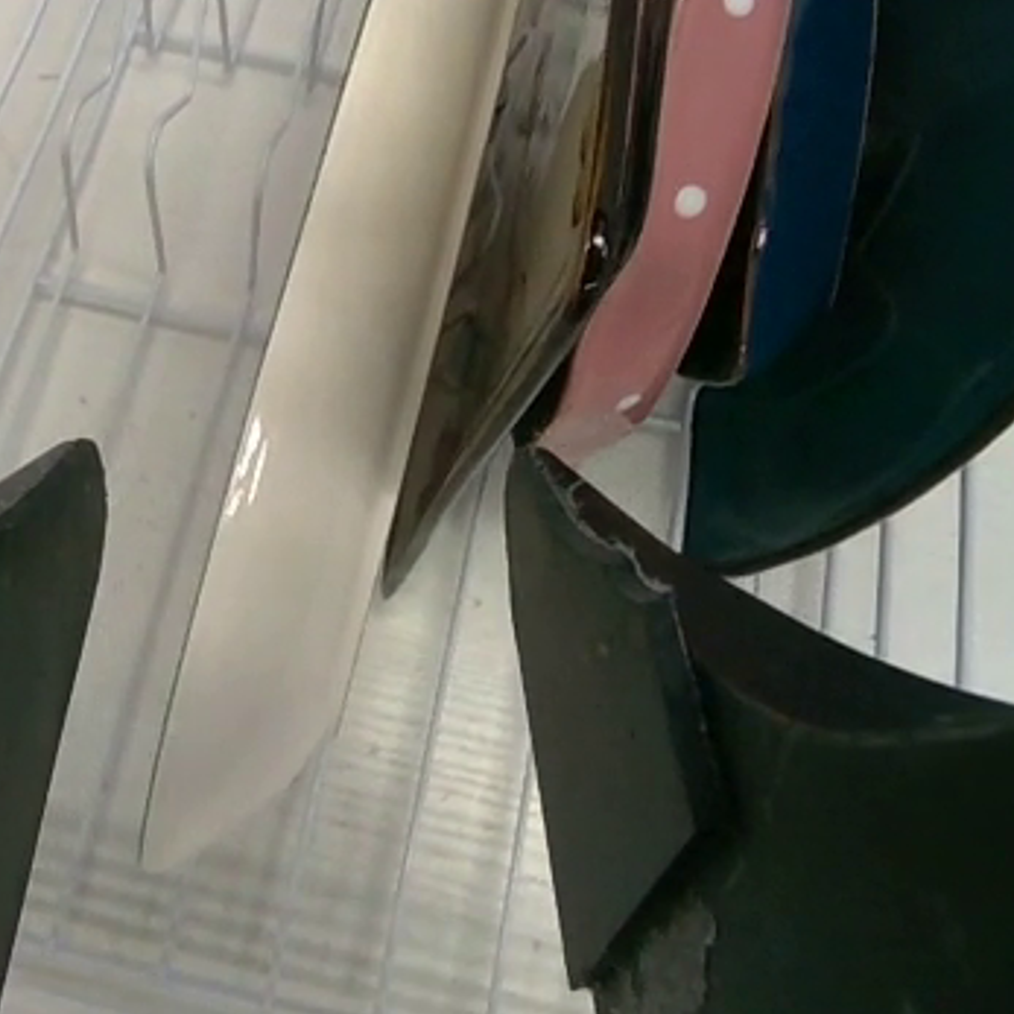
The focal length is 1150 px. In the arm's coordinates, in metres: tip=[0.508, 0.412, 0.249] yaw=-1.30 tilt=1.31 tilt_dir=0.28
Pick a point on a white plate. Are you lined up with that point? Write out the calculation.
White plate: pixel (337, 302)
Where the gripper would land if it went straight down: (322, 599)
Error right in the picture ≈ 0.002 m
Error up in the picture ≈ 0.053 m
Picture right, in the arm's axes = (cos(yaw), sin(yaw)) = (cos(-1.30), sin(-1.30)) = (0.267, -0.964)
Picture up, in the arm's axes = (-sin(yaw), cos(yaw)) = (0.964, 0.267)
Move = error right · picture right + error up · picture up = 0.002 · (0.267, -0.964) + 0.053 · (0.964, 0.267) = (0.052, 0.012) m
New position = tip + move = (0.508, 0.412) + (0.052, 0.012) = (0.560, 0.424) m
Length of the move = √(0.052² + 0.012²) = 0.053 m
Lined up (within 0.02 m)? 0.053 ≥ 0.02, so no
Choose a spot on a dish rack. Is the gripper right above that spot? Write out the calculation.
Dish rack: pixel (132, 185)
Where the gripper would land if it went straight down: (322, 599)
Error right in the picture ≈ -0.077 m
Error up in the picture ≈ 0.175 m
Picture right, in the arm's axes = (cos(yaw), sin(yaw)) = (cos(-1.30), sin(-1.30)) = (0.267, -0.964)
Picture up, in the arm's axes = (-sin(yaw), cos(yaw)) = (0.964, 0.267)
Move = error right · picture right + error up · picture up = -0.077 · (0.267, -0.964) + 0.175 · (0.964, 0.267) = (0.148, 0.121) m
New position = tip + move = (0.508, 0.412) + (0.148, 0.121) = (0.656, 0.533) m
Length of the move = √(0.148² + 0.121²) = 0.191 m
Lined up (within 0.02 m)? 0.191 ≥ 0.02, so no
